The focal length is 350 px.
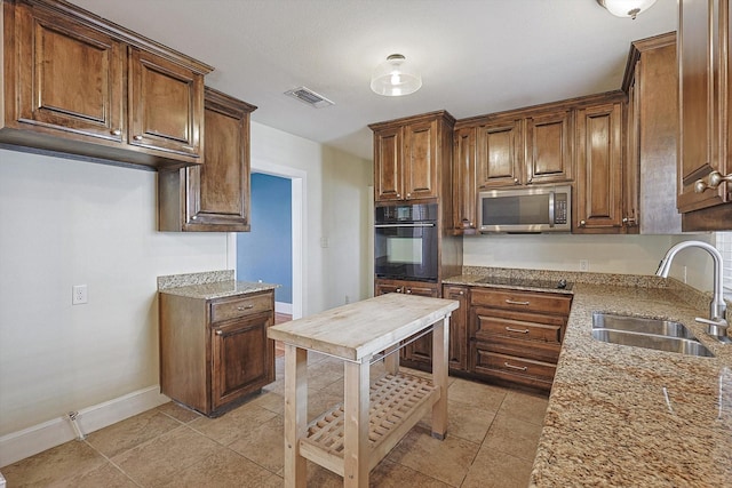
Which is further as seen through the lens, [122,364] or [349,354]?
[122,364]

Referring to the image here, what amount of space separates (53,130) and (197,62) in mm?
959

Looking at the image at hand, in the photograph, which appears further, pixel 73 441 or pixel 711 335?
pixel 73 441

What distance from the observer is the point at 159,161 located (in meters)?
2.50

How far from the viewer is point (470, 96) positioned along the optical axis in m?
2.89

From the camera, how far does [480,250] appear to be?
378 centimetres

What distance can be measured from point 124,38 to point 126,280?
160cm

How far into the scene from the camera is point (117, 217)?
254 centimetres

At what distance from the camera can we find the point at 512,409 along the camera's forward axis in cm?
269

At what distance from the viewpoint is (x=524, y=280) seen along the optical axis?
339 cm

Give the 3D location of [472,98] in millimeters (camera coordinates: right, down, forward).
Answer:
(894, -1215, 2941)

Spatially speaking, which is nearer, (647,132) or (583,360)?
(583,360)

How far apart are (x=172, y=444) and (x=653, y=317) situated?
2.90 meters

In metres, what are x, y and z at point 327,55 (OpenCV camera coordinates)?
(-0.25, -1.21, 2.25)

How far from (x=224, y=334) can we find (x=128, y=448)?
2.79 ft

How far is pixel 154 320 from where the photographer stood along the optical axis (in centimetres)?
276

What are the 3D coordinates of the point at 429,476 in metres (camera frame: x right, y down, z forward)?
(0.35, 1.29, 1.96)

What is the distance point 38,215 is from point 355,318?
206cm

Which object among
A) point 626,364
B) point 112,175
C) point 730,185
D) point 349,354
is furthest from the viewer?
point 112,175

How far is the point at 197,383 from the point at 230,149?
1.84 meters

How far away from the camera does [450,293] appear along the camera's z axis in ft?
10.8

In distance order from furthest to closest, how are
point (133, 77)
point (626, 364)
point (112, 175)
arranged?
point (112, 175) → point (133, 77) → point (626, 364)

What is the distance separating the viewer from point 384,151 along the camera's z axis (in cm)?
360
